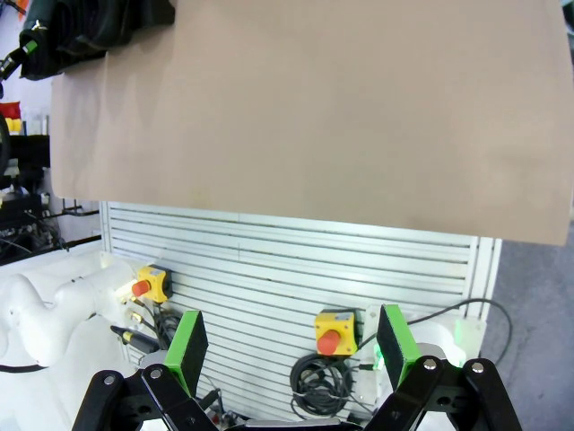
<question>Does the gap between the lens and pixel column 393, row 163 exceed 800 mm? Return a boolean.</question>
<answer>false</answer>
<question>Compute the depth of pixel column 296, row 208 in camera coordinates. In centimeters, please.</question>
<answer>Close to 49.0 cm.</answer>
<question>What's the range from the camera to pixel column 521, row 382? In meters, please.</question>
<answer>It's roughly 1.128 m from the lens.</answer>
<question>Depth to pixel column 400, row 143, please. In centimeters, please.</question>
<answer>Approximately 41.2 cm.</answer>
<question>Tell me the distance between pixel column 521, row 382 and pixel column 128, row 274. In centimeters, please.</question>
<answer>172.3 cm</answer>
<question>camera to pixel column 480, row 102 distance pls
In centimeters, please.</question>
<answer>About 35.6 cm from the camera.</answer>
